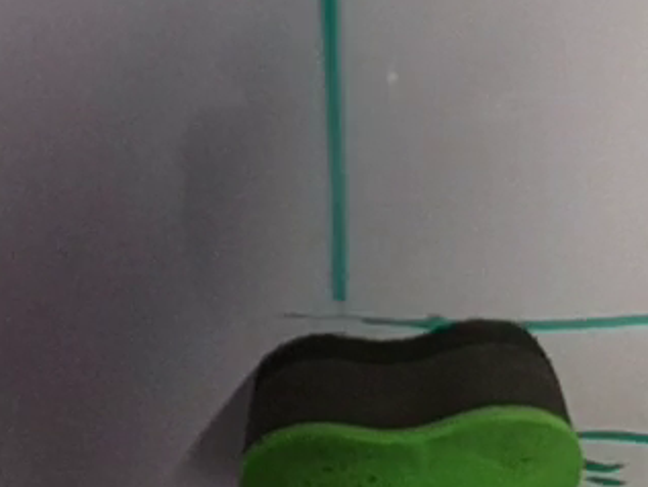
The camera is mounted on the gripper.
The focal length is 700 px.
The picture puts the green sketch at pixel column 628, row 80 at a depth of 7.2 cm.
Of the green eraser at pixel column 409, row 473 and pixel column 640, row 455, the camera is closer to the green eraser at pixel column 409, row 473.
In this image, the depth of pixel column 628, row 219 is roughly 7.9 cm.
By my estimate, pixel column 285, row 447 is 7.5 cm from the camera.
